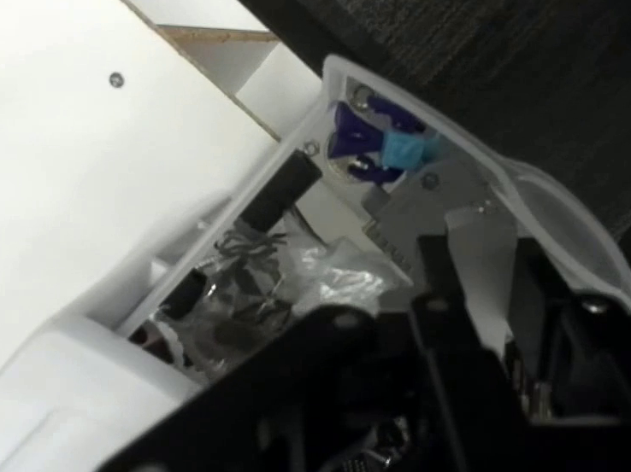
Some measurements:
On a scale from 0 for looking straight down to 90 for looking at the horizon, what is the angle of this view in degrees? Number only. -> 19
